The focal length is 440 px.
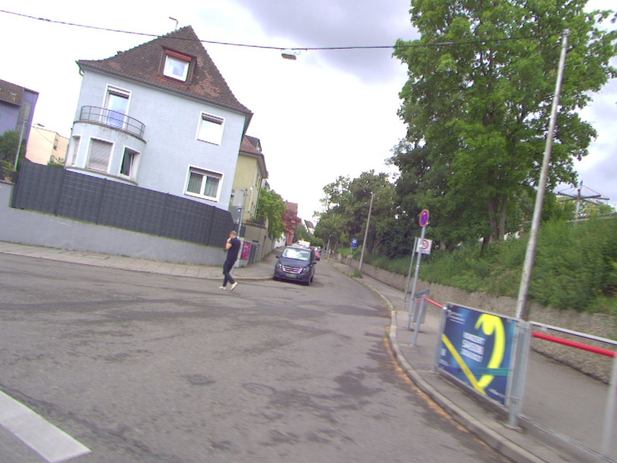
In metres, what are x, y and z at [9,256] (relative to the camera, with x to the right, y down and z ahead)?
(-8.80, 0.75, 13.71)

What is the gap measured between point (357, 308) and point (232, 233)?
9206 mm

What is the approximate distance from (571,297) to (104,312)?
9.29 metres

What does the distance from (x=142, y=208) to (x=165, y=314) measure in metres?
12.1

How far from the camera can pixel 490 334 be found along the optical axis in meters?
5.27

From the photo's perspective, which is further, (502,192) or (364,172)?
(364,172)

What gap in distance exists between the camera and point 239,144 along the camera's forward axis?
24.9m

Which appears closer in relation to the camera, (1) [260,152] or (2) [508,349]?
(2) [508,349]

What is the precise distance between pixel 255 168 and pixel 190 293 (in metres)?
28.2

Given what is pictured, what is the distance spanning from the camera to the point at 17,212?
1723 centimetres

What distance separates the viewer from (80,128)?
22799 millimetres

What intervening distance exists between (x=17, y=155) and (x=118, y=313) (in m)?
45.2

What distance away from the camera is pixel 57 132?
7682cm

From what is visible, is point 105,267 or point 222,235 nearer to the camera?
point 105,267

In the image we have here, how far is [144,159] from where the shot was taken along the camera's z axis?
76.6 ft

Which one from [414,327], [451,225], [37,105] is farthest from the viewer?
[37,105]

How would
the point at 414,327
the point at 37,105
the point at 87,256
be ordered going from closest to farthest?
1. the point at 414,327
2. the point at 87,256
3. the point at 37,105

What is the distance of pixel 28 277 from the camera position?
33.0ft

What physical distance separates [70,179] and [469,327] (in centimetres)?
1756

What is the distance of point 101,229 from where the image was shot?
18.6 m

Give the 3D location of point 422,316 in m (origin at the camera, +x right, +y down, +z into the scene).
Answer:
(4.19, 2.99, 15.63)

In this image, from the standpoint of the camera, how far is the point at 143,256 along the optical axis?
18967 mm

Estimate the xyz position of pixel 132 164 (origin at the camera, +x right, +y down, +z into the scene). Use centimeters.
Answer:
(-1055, -383, 2771)
